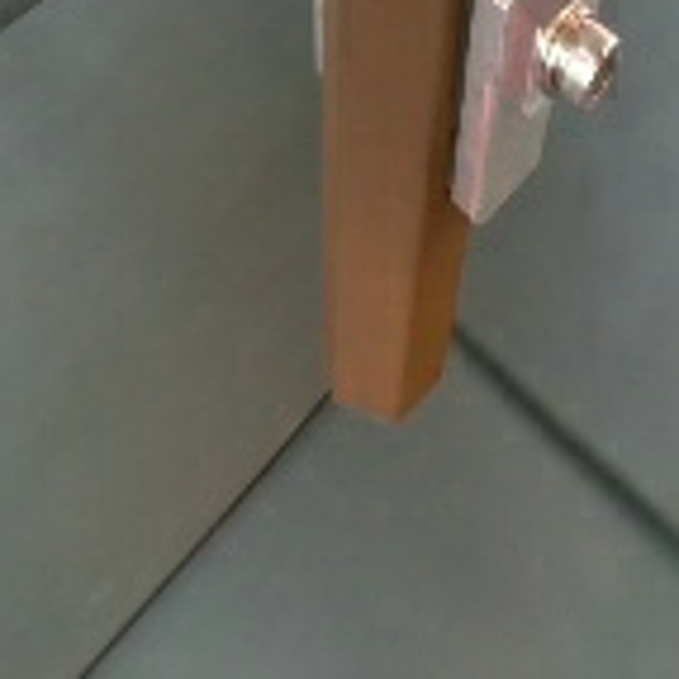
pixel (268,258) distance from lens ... 40.3 cm
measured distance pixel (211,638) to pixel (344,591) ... 6.7 cm
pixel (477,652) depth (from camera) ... 36.7 cm
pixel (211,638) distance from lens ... 37.9 cm
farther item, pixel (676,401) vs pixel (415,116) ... pixel (676,401)
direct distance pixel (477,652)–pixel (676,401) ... 13.8 cm
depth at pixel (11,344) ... 34.4 cm
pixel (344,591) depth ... 38.4 cm
